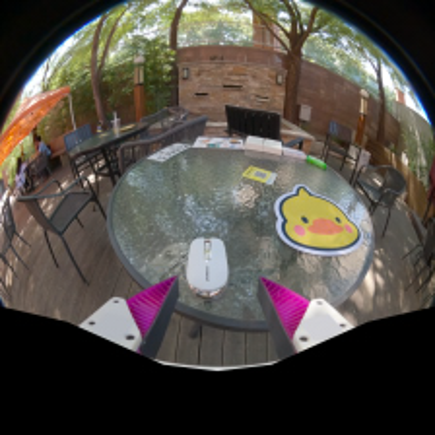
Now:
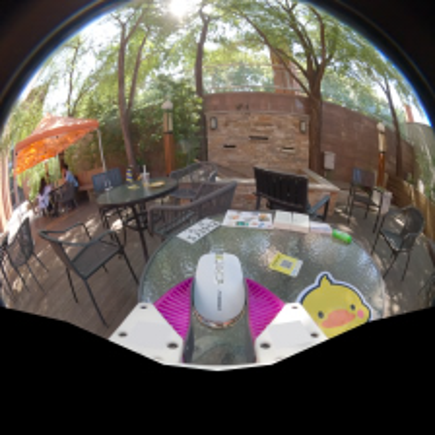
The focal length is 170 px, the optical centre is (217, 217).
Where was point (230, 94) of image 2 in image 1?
[204, 47]
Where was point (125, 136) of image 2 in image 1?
[95, 95]
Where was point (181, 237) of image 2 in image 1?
[152, 159]
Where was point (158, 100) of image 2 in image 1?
[130, 57]
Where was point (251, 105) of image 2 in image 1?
[226, 57]
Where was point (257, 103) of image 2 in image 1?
[232, 56]
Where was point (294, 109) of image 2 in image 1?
[271, 63]
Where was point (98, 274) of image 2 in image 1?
[74, 230]
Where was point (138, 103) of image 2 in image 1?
[110, 63]
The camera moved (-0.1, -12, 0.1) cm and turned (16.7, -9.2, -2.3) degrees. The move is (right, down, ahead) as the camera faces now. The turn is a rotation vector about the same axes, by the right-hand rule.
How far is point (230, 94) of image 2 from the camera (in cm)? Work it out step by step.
In image 1: (204, 47)
Lens distortion: too large to triangulate
Estimated depth ≈ 349.1 cm
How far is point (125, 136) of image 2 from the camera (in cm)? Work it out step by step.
In image 1: (95, 95)
Lens distortion: too large to triangulate
Estimated depth ≈ 350.5 cm
